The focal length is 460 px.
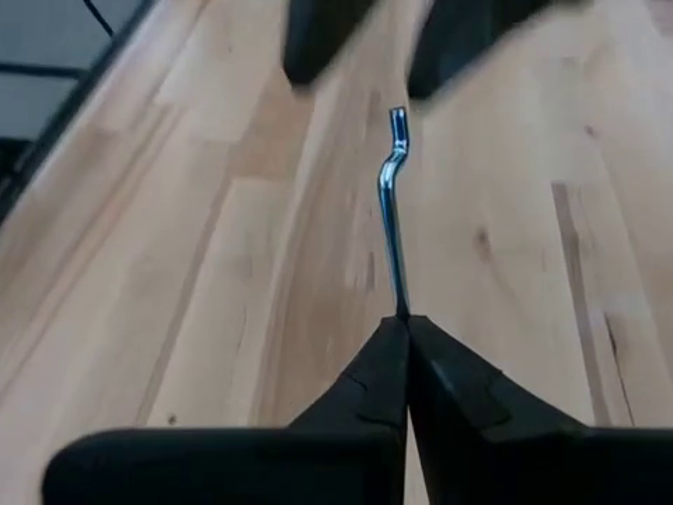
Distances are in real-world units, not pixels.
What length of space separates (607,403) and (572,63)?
1.001 ft

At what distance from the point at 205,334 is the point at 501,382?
0.209 m

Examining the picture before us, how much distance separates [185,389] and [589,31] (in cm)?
46.3

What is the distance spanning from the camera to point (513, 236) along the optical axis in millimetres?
284

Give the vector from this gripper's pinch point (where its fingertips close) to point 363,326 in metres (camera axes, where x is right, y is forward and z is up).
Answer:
(-0.001, 0.144, -0.022)

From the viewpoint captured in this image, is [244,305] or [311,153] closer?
[244,305]

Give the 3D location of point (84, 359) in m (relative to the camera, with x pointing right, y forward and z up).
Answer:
(-0.134, 0.247, -0.057)

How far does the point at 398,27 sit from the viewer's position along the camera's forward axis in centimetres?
43.0

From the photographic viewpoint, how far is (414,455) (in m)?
0.212

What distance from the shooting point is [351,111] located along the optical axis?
0.359m

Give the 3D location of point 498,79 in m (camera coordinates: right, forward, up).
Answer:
(0.139, 0.379, 0.148)

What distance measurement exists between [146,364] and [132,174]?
5.79 inches

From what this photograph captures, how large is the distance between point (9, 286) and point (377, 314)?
0.713 feet

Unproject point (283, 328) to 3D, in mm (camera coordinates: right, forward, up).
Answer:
(-29, 253, -42)

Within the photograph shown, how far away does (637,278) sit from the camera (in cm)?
26.3

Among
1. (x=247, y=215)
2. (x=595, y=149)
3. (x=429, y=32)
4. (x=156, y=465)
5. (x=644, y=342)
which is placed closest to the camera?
(x=156, y=465)

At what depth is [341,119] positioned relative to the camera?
35.4 cm

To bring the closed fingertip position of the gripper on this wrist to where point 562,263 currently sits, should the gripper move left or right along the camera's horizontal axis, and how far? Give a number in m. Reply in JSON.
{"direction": "right", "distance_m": 0.123}

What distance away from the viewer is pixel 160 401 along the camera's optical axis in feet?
0.762

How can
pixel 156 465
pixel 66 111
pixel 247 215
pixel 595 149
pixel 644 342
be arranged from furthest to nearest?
1. pixel 66 111
2. pixel 595 149
3. pixel 247 215
4. pixel 644 342
5. pixel 156 465

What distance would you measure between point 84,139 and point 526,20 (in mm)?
330

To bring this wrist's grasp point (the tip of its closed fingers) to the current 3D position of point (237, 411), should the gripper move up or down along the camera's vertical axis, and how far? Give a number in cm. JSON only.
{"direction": "down", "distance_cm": 6.0}

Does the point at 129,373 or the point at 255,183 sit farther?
the point at 255,183

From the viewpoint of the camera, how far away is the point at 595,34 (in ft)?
1.367

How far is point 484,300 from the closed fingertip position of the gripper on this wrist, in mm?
166

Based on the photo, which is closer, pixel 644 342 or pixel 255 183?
pixel 644 342

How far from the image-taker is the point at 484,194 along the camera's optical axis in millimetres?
305
